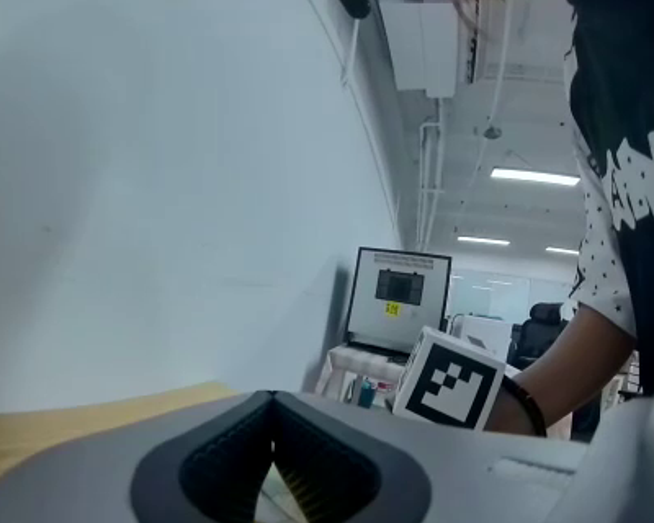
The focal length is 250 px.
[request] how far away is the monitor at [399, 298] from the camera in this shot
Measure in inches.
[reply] Around 43 inches.
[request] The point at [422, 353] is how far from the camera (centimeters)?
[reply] Estimated at 17 centimeters.
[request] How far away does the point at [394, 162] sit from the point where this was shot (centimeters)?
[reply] Close to 353 centimeters.
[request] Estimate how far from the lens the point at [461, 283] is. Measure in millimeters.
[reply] 5641 millimeters, roughly.
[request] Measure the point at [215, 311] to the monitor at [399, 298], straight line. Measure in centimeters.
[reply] Roughly 84 centimeters in a straight line.
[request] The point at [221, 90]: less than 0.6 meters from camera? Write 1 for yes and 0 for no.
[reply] 1
